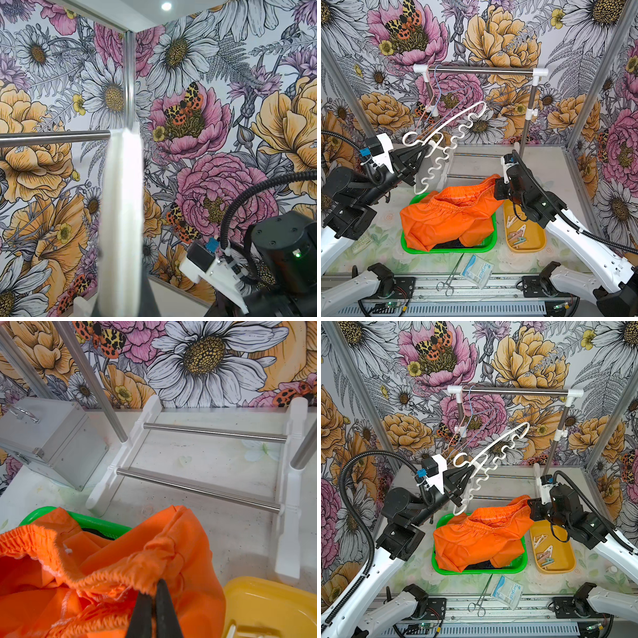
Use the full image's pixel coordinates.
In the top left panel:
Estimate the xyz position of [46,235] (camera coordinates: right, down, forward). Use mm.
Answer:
(-350, 226, 633)

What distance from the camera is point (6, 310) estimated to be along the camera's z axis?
0.534 metres

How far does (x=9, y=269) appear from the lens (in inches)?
21.17

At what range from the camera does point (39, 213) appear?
608 millimetres

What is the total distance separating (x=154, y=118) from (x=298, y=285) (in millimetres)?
703

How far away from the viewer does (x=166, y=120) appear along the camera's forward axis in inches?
33.91

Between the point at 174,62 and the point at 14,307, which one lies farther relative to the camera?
the point at 174,62

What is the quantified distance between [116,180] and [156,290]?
2.891 feet

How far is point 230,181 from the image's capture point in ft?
2.527

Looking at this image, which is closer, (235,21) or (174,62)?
(235,21)

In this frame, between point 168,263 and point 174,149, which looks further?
point 168,263

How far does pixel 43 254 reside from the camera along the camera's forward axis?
0.627 metres

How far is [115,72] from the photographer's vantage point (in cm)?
85.7

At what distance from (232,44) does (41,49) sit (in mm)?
582

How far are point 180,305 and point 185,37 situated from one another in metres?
0.876

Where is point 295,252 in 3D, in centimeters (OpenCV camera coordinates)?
(14.3, 9.4, 25.6)

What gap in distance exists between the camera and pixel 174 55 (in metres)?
0.814

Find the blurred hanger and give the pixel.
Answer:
[122, 207]
